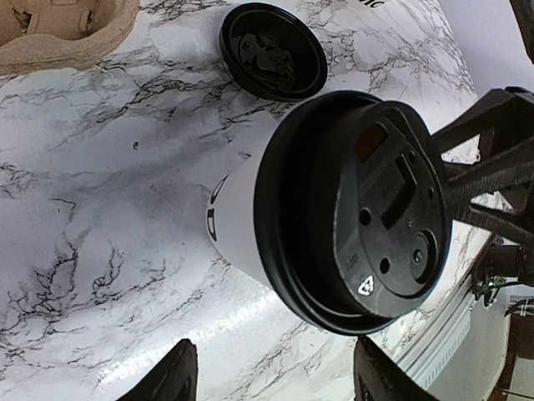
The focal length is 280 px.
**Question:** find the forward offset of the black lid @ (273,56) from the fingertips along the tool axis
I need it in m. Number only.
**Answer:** 0.172

